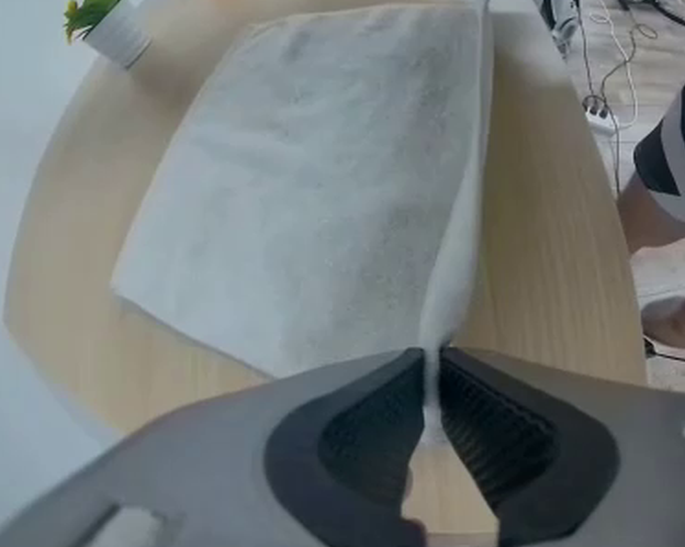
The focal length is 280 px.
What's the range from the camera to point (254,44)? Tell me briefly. Point (254,44) lies at roughly 237 mm from the camera.
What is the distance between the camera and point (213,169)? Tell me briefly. The photo places point (213,169) at a depth of 209 mm.
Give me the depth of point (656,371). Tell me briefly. The photo places point (656,371) at a depth of 510 mm.
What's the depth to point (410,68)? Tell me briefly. Point (410,68) is at a depth of 157 mm.
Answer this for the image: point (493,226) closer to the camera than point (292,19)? yes
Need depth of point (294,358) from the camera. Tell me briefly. Point (294,358) has a depth from the camera of 155 mm.
